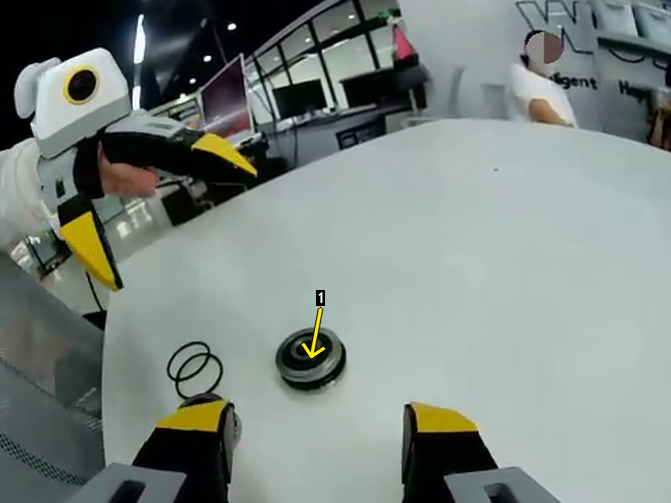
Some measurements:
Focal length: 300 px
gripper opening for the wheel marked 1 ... 4.2 cm
